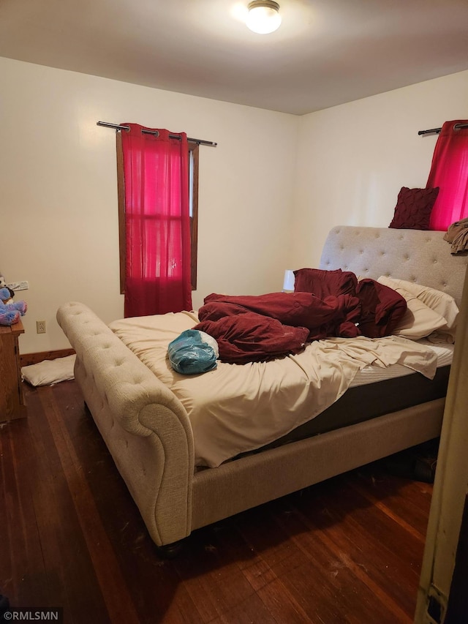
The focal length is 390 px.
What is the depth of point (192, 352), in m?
1.791
